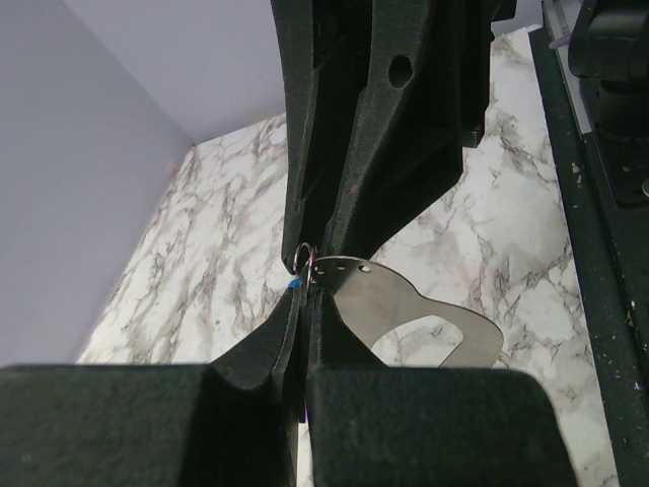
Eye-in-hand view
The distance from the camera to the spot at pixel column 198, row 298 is 0.578 metres.
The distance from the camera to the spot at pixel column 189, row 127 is 0.909 metres.
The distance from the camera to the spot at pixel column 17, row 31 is 0.633 metres.
